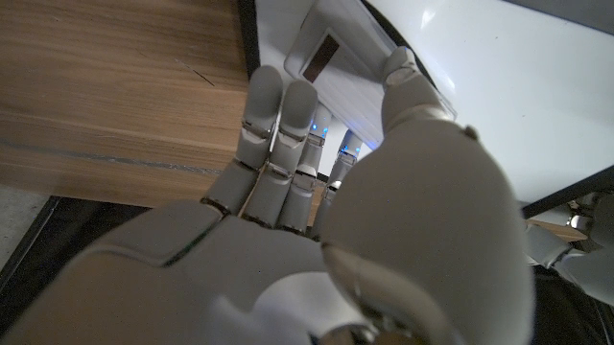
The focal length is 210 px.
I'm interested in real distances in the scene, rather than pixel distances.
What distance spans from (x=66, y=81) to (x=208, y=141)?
5.91 inches

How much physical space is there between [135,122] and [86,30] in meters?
0.117

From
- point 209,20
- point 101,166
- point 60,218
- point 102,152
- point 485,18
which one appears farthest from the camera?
point 60,218

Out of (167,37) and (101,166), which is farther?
(101,166)

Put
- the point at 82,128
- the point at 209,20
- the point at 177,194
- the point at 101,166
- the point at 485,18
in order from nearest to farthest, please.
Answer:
the point at 485,18 < the point at 209,20 < the point at 82,128 < the point at 101,166 < the point at 177,194

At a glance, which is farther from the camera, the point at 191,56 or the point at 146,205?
the point at 146,205

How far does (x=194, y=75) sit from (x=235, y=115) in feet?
0.187

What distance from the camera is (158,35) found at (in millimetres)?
185

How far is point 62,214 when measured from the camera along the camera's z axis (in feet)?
1.864

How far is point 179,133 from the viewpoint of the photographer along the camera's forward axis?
0.978 ft

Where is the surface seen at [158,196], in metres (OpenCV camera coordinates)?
(-0.364, 0.037, 0.511)

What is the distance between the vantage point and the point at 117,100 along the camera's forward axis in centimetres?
25.3

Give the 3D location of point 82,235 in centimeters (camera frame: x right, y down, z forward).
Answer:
(-58.4, 13.1, 54.7)

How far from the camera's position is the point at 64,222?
1.836 ft

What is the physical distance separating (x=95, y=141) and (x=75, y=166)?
14.3cm

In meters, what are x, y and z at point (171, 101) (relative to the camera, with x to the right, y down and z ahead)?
(-0.162, -0.085, 0.248)

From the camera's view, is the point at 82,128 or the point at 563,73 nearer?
the point at 563,73

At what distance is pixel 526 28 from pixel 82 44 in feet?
1.167

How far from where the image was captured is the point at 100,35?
0.619 ft

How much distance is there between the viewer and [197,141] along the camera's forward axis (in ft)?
1.018

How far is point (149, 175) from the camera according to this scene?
0.417 meters

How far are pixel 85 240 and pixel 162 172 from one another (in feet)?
1.180

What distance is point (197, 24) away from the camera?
0.571 ft
